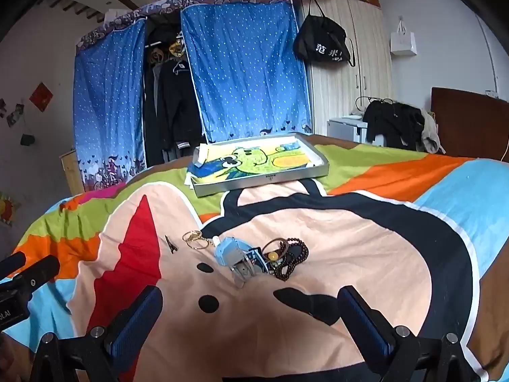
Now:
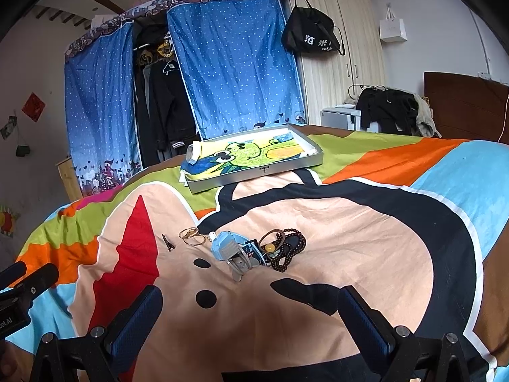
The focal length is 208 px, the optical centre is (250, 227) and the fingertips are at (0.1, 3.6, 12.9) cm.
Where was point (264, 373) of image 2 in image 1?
[265, 380]
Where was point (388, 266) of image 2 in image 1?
[388, 281]
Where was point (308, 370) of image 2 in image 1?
[307, 378]
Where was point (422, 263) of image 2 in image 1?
[421, 279]
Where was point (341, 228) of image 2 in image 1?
[343, 240]
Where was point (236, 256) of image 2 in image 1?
[240, 263]
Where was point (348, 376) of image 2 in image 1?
out of view
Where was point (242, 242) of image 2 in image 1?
[246, 249]
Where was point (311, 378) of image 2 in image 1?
out of view
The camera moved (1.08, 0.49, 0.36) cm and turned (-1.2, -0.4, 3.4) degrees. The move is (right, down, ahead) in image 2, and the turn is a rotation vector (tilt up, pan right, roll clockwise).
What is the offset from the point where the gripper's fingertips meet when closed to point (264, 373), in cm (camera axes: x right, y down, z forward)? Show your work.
Match in image 1: (265, 380)
Lens distortion: too large to triangulate
Estimated depth: about 17.3 cm
Right of the camera: about 1.5 cm
Down from the camera: about 14.8 cm
Offset = (right, down, depth) - fingertips = (1.5, 14.8, 17.3) - (0.1, 3.6, 12.9) = (1.4, 11.2, 4.4) cm
If I closed now, would that point be between the fingertips? no
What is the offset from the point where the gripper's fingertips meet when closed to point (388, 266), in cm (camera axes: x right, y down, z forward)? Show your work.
Match in image 1: (388, 281)
Lens distortion: too large to triangulate
Estimated depth: about 22.0 cm
Right of the camera: about 17.8 cm
Down from the camera: about 5.0 cm
Offset = (right, down, depth) - fingertips = (17.8, 5.0, 22.0) - (0.1, 3.6, 12.9) = (17.7, 1.4, 9.1) cm
If I closed now, would that point be between the fingertips? no
